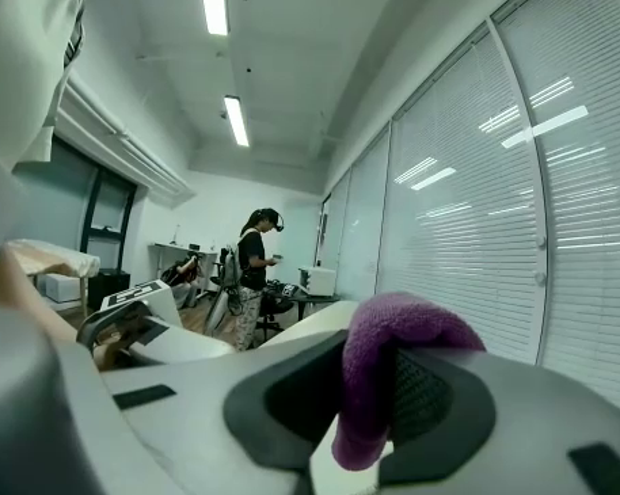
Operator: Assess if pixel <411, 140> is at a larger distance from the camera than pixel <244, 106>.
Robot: No
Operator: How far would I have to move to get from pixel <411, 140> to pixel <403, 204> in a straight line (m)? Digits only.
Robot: 0.47
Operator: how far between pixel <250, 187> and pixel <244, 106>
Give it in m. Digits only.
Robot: 1.77
